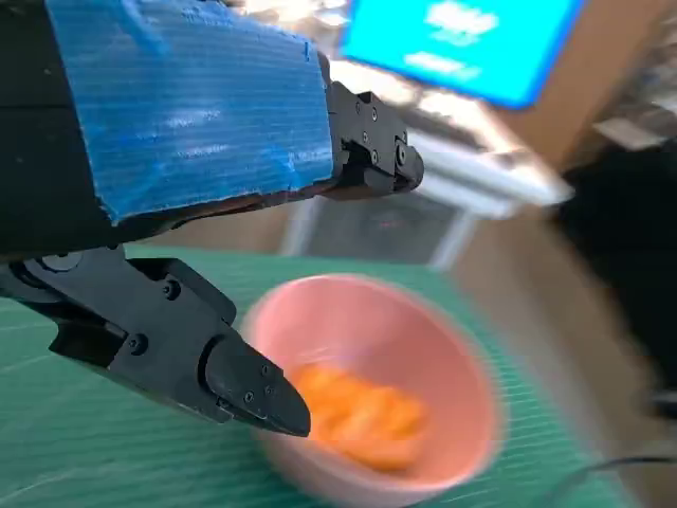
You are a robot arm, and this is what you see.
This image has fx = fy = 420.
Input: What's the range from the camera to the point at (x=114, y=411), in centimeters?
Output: Roughly 29.5 cm from the viewpoint.
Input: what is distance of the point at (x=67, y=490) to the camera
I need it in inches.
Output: Its depth is about 9.9 in.
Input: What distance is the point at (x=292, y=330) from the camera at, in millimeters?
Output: Approximately 324 mm.
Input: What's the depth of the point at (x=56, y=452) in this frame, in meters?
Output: Estimated at 0.264 m.
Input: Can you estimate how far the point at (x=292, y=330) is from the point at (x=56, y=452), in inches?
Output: approx 6.7 in
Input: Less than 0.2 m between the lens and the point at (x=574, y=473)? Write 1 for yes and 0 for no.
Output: 0
